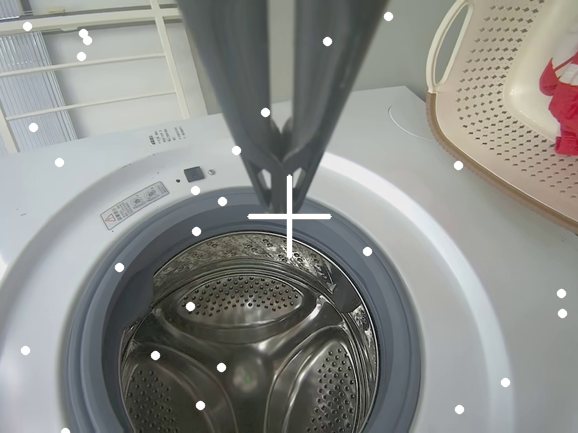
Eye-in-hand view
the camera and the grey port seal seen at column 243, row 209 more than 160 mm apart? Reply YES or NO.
YES
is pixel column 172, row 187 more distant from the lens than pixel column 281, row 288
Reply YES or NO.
NO
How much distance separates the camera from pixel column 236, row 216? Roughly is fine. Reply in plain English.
Maybe 398 mm.
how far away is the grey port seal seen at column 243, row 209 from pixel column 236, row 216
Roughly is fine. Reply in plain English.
Estimated: 15 mm.
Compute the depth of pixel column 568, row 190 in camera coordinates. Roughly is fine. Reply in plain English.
Depth: 368 mm.
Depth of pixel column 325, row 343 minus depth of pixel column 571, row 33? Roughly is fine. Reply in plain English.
About 304 mm further away.
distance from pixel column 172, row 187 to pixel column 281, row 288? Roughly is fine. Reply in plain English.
Around 453 mm, point to point.
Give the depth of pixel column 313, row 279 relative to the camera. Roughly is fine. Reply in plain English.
It's roughly 736 mm from the lens.
